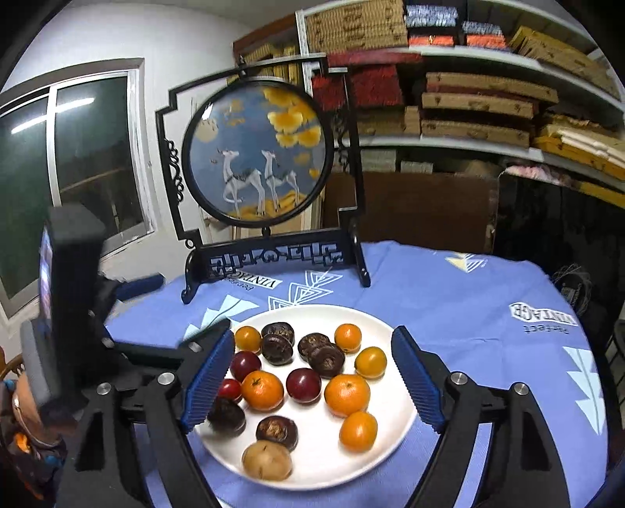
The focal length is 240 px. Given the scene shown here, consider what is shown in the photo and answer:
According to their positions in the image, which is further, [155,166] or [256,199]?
[155,166]

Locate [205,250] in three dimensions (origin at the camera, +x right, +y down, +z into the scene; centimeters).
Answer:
(-23.9, -3.5, 49.1)

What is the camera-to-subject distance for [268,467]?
0.131 meters

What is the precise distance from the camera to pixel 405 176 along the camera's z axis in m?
1.000

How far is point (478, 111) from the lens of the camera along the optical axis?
0.704 meters

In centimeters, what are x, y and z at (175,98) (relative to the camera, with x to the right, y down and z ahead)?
(-28.8, -34.8, 34.4)

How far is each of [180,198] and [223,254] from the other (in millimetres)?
158

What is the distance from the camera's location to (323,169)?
0.426m

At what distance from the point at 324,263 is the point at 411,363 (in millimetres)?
425

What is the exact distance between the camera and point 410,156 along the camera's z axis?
1.009 meters

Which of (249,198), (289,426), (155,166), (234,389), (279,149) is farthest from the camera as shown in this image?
(155,166)

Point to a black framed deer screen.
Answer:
[258,156]

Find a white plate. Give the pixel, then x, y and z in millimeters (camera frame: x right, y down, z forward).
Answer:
(395, 434), at (71, 148, 165)

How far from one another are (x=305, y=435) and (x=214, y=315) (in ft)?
0.916

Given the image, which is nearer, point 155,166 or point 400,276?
point 400,276

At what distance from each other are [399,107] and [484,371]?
1.058m

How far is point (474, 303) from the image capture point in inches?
13.44

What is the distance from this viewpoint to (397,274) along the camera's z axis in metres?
0.472

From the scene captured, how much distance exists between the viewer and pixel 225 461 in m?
0.146
